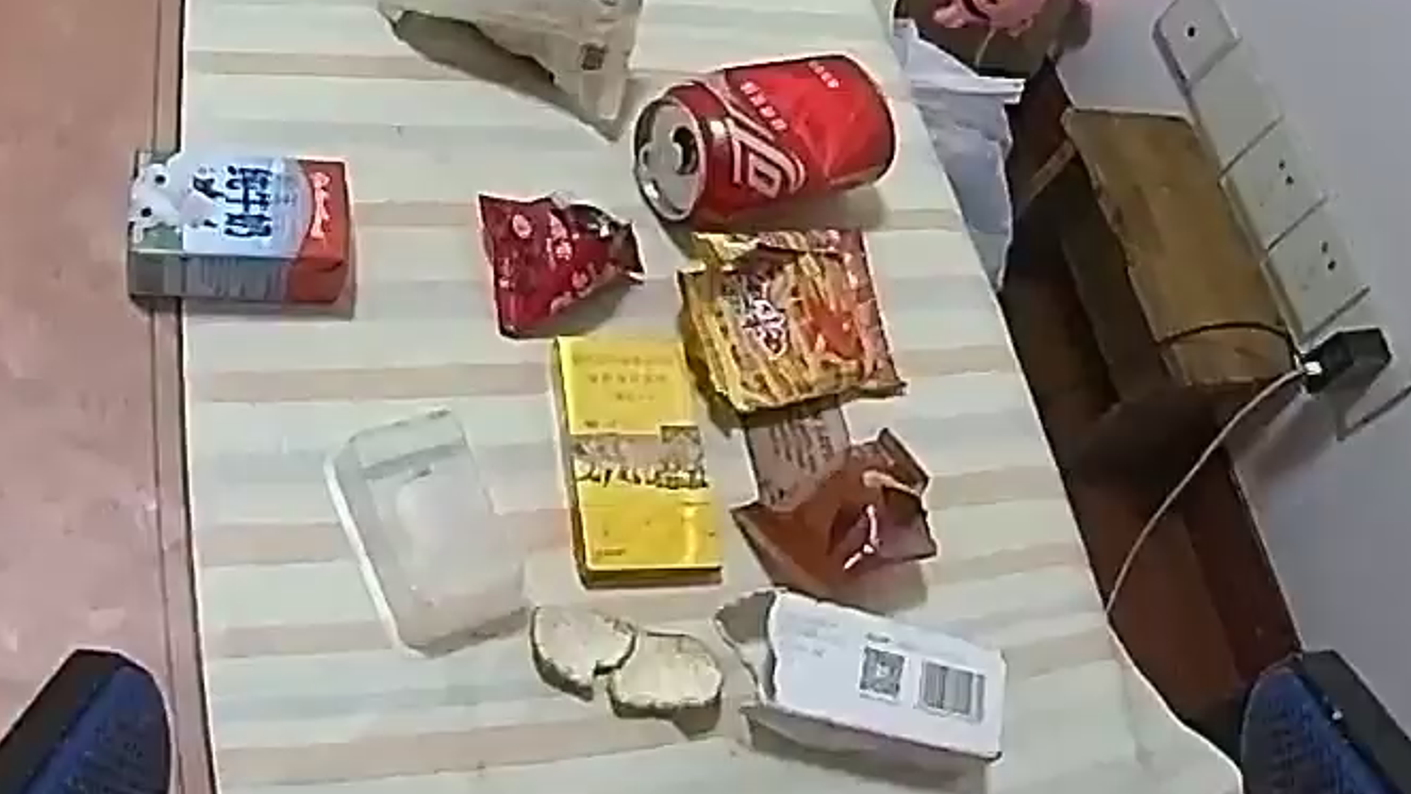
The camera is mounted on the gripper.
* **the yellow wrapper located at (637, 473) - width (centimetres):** 6
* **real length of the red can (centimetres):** 12
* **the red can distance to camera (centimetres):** 55
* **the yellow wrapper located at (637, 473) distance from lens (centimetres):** 51
